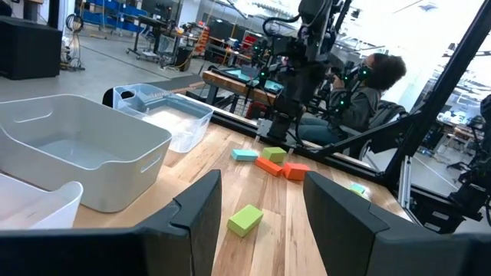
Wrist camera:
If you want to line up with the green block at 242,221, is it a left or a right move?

left

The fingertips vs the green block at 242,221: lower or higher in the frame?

higher

